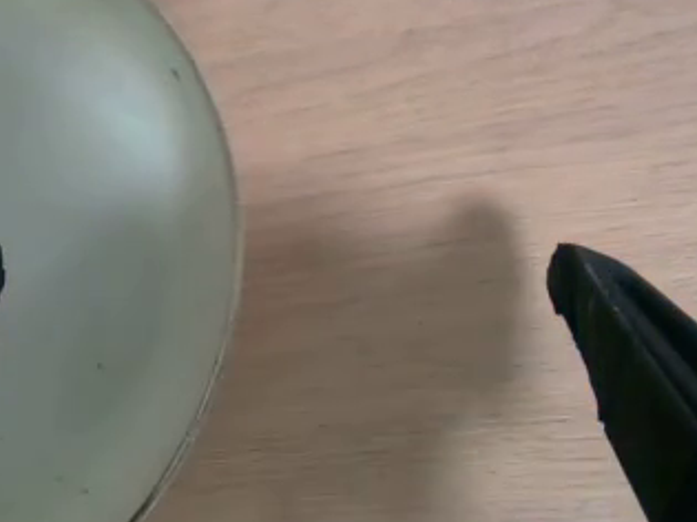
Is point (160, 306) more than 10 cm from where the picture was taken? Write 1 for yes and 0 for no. 1
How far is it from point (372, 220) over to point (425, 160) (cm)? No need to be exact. Approximately 2 cm.
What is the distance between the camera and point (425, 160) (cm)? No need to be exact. Approximately 18 cm.
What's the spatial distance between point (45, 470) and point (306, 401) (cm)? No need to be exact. Approximately 6 cm.
